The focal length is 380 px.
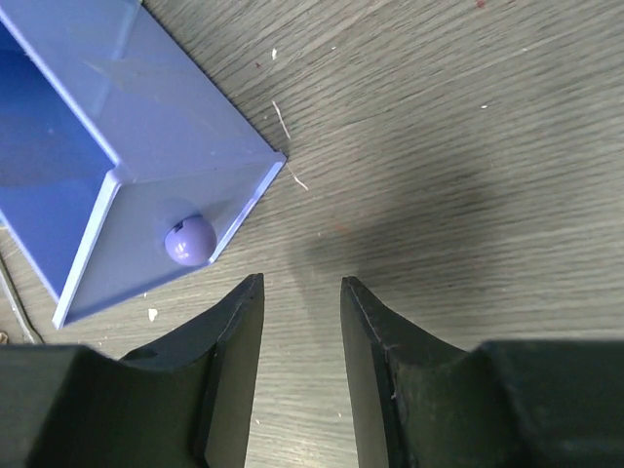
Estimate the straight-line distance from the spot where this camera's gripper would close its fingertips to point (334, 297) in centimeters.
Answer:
1.9

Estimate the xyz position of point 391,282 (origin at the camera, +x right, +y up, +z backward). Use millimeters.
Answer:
(32, -17, -145)

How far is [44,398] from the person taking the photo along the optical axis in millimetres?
32

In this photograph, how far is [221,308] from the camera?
0.106m

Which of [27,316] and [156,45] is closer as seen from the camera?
[156,45]

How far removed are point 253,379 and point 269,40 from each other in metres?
0.125

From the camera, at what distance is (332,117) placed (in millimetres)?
142

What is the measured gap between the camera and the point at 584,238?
10.9 cm

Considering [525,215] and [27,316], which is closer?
[525,215]

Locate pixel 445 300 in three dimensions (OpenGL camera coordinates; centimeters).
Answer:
(4.9, -2.2, -13.5)

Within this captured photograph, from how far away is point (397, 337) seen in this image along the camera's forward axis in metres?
0.085

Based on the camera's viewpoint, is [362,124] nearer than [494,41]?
No

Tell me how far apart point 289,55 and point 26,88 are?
143mm

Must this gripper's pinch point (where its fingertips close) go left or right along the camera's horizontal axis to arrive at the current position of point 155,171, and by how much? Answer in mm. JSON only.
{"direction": "left", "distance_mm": 39}

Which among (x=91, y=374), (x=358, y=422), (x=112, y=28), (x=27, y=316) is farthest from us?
(x=27, y=316)

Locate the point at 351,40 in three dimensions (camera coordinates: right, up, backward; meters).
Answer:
(0.015, 0.068, -0.132)

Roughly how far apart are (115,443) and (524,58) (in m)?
0.128

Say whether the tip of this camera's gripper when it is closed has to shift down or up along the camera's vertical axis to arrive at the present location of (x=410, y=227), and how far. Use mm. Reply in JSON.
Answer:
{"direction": "up", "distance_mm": 22}

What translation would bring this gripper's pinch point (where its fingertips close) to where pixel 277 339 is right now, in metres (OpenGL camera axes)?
(-0.012, -0.031, -0.035)

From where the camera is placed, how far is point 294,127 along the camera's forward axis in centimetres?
15.2

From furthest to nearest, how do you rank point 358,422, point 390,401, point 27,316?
point 27,316, point 358,422, point 390,401

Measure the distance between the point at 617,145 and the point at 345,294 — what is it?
8.6 cm

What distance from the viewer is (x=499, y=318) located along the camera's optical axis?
12.6 cm

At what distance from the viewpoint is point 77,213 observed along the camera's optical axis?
15.9 cm

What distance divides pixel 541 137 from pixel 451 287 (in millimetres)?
54

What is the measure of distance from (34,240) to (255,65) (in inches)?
4.26

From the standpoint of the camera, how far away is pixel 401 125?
0.129 meters
